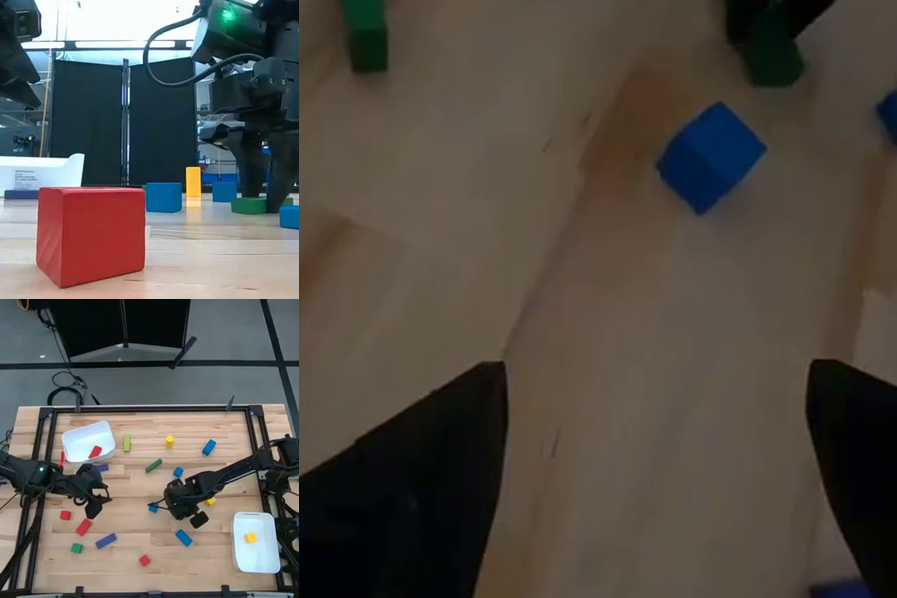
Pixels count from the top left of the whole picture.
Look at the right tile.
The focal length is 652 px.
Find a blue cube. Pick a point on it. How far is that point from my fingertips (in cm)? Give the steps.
Where the fingertips would meet: at (661, 392), depth ≈ 11.0 cm
Blue cube: at (711, 155), depth ≈ 26.7 cm
Forward = object depth - fingertip depth = 26.7 - 11.0 = 15.7 cm
Right of the fingertips ≈ 3.5 cm
Down from the fingertips ≈ -7.0 cm
Distance = √(forward² + right² + down²) = √(15.7² + 3.5² + (-7.0)²) = 17.5 cm
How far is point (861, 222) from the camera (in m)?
0.312
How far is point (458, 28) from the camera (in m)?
0.290
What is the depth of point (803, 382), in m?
0.270
